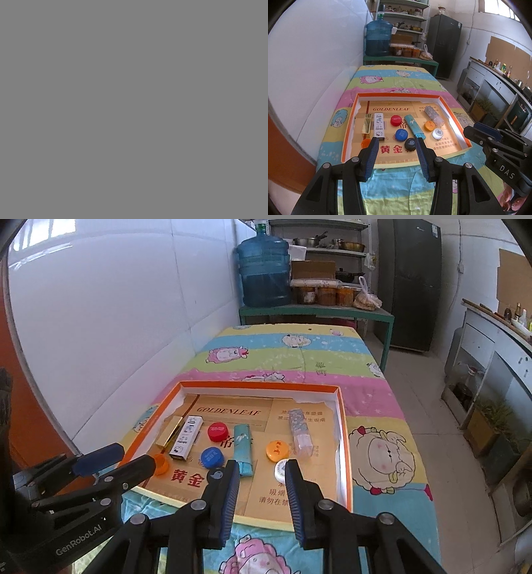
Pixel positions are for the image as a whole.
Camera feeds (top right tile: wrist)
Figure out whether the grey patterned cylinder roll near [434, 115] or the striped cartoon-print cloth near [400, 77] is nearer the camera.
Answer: the grey patterned cylinder roll
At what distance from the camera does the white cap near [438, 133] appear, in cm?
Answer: roughly 24.8 cm
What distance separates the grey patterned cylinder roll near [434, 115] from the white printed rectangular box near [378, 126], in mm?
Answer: roughly 163 mm
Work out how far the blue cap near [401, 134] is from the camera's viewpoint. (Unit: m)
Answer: roughly 0.234 m
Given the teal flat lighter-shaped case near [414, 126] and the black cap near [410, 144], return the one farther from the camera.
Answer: the teal flat lighter-shaped case
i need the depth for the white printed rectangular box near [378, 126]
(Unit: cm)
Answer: roughly 24.5 cm
